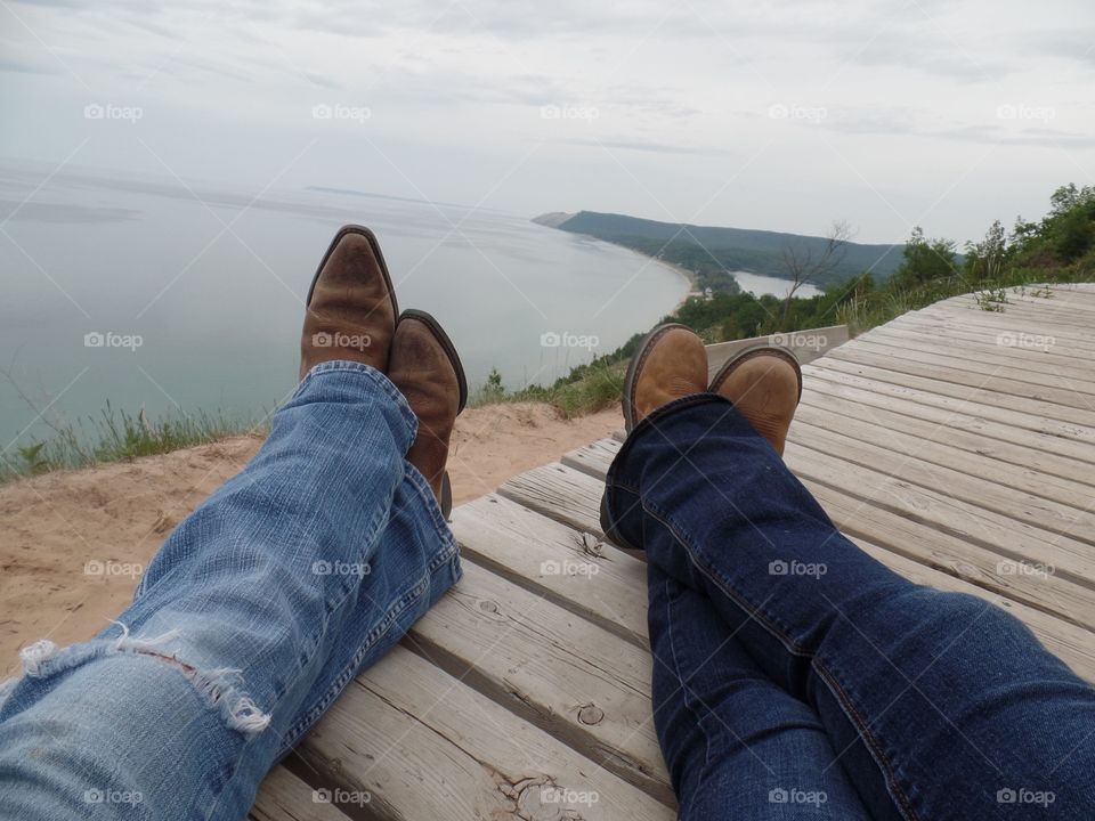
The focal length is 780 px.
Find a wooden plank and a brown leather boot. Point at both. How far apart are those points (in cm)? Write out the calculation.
Wooden plank: at (550, 669), depth ~ 71.4 cm
Brown leather boot: at (429, 395), depth ~ 87.3 cm
Gap in the image plane ~ 29.0 cm
Depth gap = 87.3 - 71.4 = 15.9 cm
Straight-line distance = sqrt(gap in the image plane**2 + depth gap**2) = sqrt(29.0**2 + 15.9**2) = 33.1 cm
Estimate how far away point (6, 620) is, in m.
1.10
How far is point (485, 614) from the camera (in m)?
0.78
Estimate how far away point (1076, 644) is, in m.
0.77
